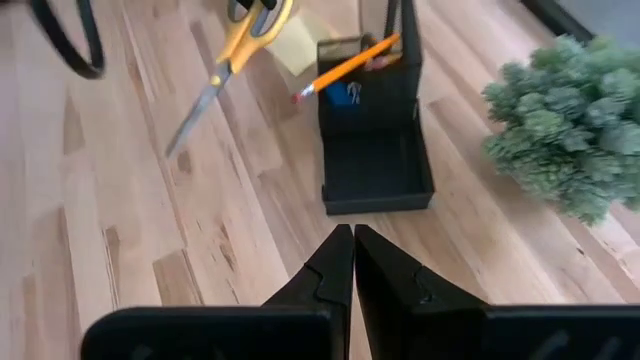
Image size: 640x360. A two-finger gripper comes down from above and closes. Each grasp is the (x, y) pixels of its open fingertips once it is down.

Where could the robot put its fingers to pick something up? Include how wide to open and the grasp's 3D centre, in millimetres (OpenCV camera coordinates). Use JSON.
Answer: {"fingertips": [[373, 226], [379, 190]], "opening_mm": 37, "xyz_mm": [50, 26, 323]}

